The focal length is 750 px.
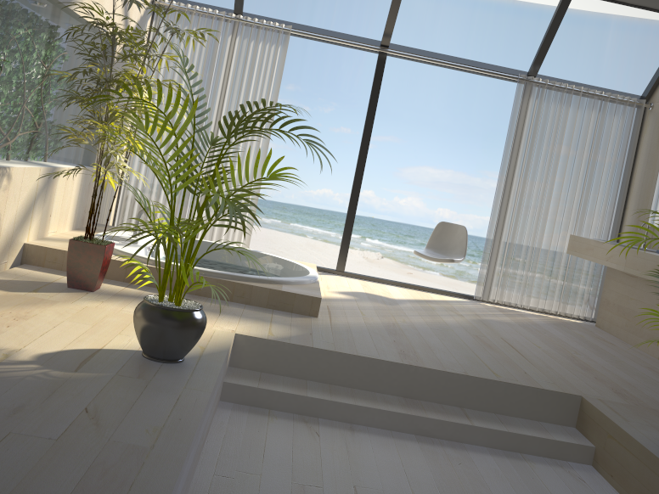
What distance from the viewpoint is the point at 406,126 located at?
16911mm

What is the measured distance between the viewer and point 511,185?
671 centimetres

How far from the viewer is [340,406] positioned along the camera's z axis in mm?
3632

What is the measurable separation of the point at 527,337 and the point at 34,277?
3358mm

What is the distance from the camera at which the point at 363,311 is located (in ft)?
17.1

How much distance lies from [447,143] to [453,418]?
539 inches

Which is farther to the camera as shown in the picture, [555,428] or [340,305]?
[340,305]

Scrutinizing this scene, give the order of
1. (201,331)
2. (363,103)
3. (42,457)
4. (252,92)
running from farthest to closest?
(363,103), (252,92), (201,331), (42,457)

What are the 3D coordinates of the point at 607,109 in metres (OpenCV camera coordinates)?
(2.51, -1.24, 6.67)

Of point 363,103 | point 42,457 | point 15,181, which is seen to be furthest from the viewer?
point 363,103

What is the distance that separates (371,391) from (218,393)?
2.91 feet

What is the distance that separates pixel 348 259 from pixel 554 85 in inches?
427

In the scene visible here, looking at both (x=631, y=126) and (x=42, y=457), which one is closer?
(x=42, y=457)

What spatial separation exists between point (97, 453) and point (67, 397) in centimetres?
44

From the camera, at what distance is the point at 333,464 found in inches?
122

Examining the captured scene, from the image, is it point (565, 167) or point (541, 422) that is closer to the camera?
point (541, 422)

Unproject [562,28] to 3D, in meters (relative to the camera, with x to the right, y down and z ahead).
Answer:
(5.17, -4.85, 16.29)

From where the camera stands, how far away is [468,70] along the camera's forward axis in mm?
6710

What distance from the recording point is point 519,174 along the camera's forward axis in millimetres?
6711

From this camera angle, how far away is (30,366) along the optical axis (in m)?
2.75

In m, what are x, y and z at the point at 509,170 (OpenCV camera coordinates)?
(1.64, -0.70, 6.75)

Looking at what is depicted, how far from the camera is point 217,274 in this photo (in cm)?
467

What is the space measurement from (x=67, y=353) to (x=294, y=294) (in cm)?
186
